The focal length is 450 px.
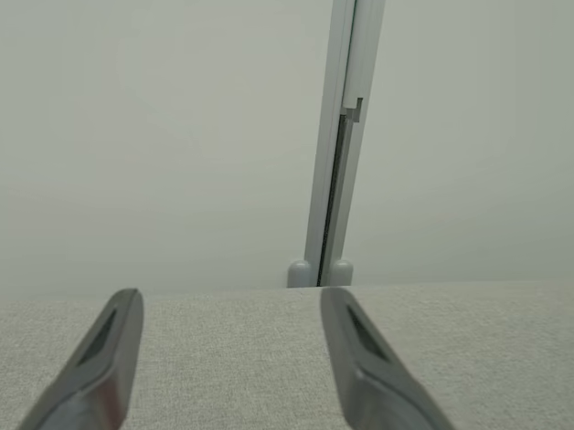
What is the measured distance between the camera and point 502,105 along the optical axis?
75.8cm

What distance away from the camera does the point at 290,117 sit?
69.4 cm

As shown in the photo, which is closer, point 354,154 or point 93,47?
point 93,47

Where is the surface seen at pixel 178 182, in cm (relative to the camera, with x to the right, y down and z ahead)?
(-16.8, -5.1, 69.0)

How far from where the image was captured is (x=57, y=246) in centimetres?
68.2

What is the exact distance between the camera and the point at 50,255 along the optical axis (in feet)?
2.245

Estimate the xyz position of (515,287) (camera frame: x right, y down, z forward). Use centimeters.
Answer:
(23.5, 7.6, 47.8)

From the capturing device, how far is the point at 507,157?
0.795 meters

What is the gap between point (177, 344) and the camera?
32.5 cm

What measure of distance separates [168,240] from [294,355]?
0.451m

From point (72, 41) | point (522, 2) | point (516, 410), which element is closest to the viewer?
point (516, 410)

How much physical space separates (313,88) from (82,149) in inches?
13.69

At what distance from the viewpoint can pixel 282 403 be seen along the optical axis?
0.884ft

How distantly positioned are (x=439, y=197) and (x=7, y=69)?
2.248 feet

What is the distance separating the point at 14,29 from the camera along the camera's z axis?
57.2 centimetres

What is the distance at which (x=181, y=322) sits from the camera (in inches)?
14.12

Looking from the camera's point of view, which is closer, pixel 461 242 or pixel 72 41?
pixel 72 41

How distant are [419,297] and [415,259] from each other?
41.1cm

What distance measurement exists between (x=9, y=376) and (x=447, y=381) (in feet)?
0.981

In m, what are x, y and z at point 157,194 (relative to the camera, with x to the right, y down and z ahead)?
(-0.201, -0.031, 0.689)

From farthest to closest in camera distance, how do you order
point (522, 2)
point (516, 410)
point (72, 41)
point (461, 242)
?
point (461, 242), point (522, 2), point (72, 41), point (516, 410)

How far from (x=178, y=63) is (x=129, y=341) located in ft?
1.995

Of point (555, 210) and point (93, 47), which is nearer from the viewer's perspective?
point (93, 47)
